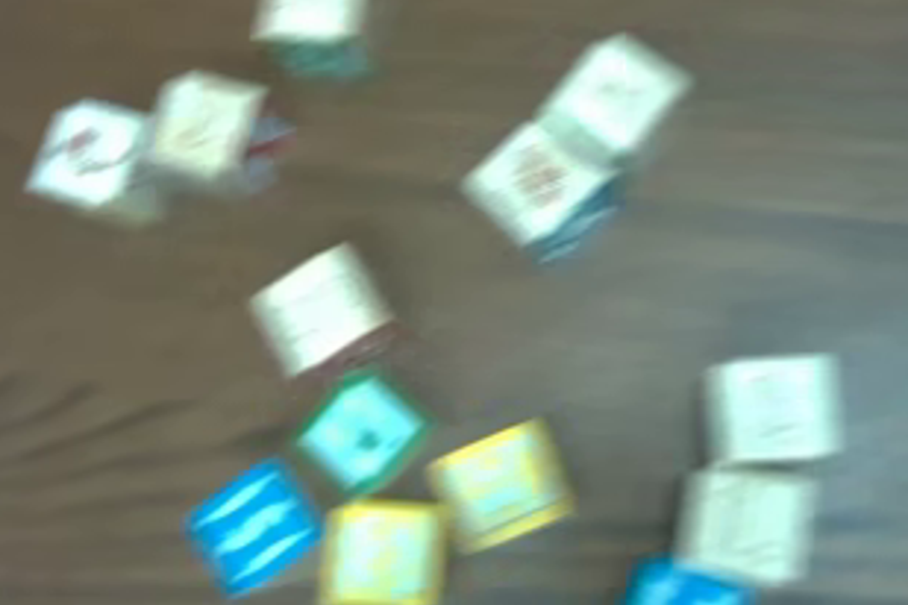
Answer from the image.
Q1. Before I do anything, I need to know how wide the numbered block at pixel (495, 480) is. Reply in plain English.
A1. It measures about 0.034 m.

Q2. Range to the whitish cube at pixel (83, 177)? Reply in plain English.
A2. Depth: 0.321 m.

Q3. Camera-to-numbered block at pixel (495, 480) range? Reply in plain English.
A3. Estimated at 0.282 m.

